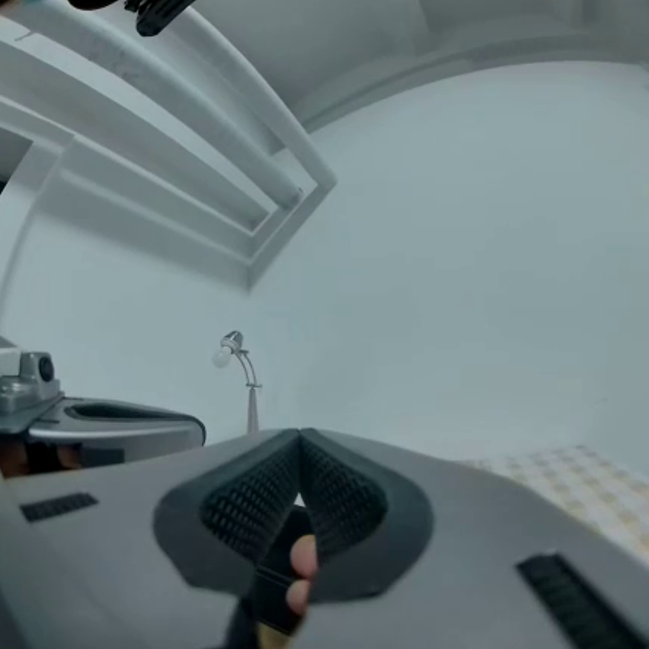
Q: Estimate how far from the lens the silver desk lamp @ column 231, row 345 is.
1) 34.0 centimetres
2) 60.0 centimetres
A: 2
